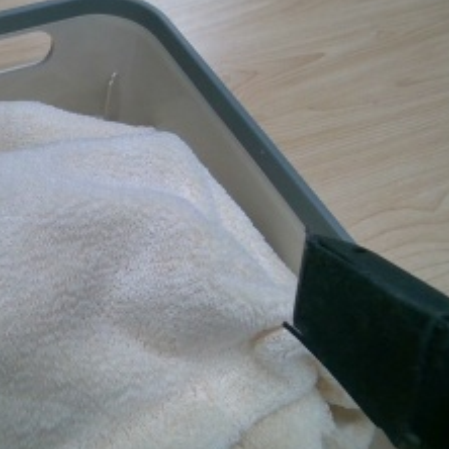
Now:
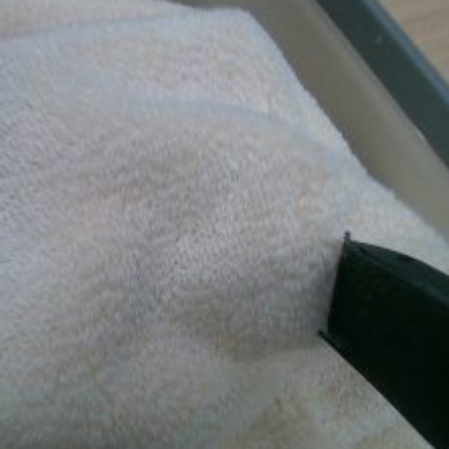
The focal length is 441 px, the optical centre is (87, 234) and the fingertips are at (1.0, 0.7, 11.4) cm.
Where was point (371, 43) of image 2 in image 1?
[258, 154]
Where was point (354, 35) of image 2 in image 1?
[248, 148]
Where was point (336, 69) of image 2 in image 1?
[241, 169]
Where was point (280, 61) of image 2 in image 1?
[196, 165]
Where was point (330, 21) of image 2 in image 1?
[234, 138]
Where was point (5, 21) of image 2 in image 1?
[15, 134]
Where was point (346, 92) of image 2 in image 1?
[249, 184]
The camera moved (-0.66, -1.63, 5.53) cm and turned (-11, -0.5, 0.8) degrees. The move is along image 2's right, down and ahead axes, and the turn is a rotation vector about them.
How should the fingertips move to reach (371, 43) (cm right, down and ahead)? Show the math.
Same point in image 1: (258, 154)
Lens distortion: small
Corrected for the turn = (258, 154) rotated by (11, 0.5, -0.8) degrees = (270, 59)
Parallax in x = 270 - 371 = -101 px
Pixels from centre = 270 - 87 = 183 px
Depth = (focal length × move right - pixels from centre × move ahead) / parallax = (441 × (-0.66) - 183 × 5.53) / (-101) = (-291.06 - 1011.99) / (-101) = -1303.05 / (-101) = 12.9 cm
Right of the camera = (x - centre x) × depth / focal length = (371 - 87) × 12.9 / 441 = 8.3 cm
Down from the camera = (y - centre y) × depth / focal length = (43 - 234) × 12.9 / 441 = -5.6 cm
Offset = (right, down, depth) - fingertips = (8.3, -5.6, 12.9) - (1.0, 0.7, 11.4) = (7.3, -6.3, 1.5) cm
Would the fingertips close on that exact spot? no
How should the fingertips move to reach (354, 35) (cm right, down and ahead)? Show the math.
Same point in image 1: (248, 148)
Lens distortion: small
Corrected for the turn = (248, 148) rotated by (11, 0.5, -0.8) degrees = (260, 53)
Parallax in x = 260 - 354 = -94 px
Pixels from centre = 260 - 87 = 173 px
Depth = (focal length × move right - pixels from centre × move ahead) / parallax = (441 × (-0.66) - 173 × 5.53) / (-94) = (-291.06 - 956.69) / (-94) = -1247.75 / (-94) = 13.3 cm
Right of the camera ≈ 8.2 cm
Down from the camera ≈ -6.1 cm
Offset = (right, down, depth) - fingertips = (8.2, -6.1, 13.3) - (1.0, 0.7, 11.4) = (7.2, -6.8, 1.9) cm
Would the fingertips close on that exact spot? no
